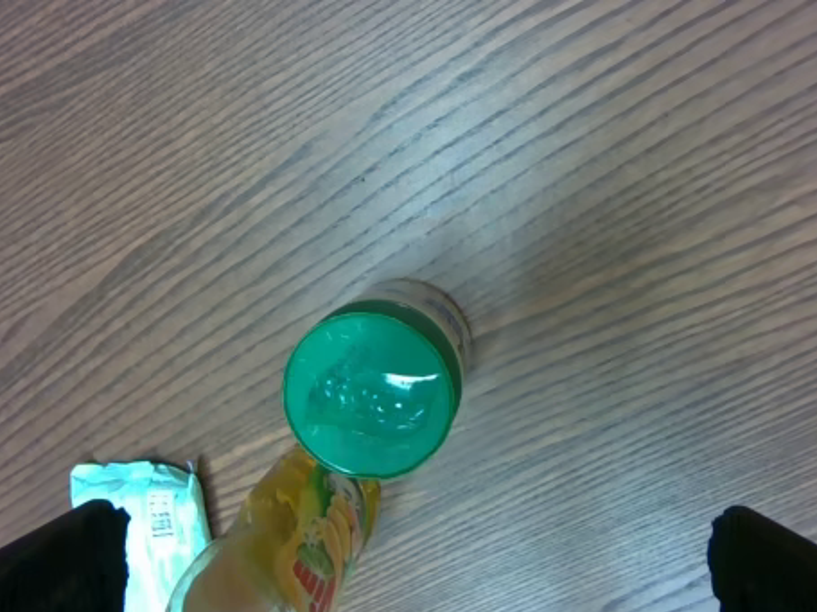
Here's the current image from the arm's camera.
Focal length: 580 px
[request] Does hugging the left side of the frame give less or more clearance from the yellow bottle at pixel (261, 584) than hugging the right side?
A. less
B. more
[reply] A
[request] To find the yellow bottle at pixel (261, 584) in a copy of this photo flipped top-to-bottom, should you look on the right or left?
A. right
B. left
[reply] B
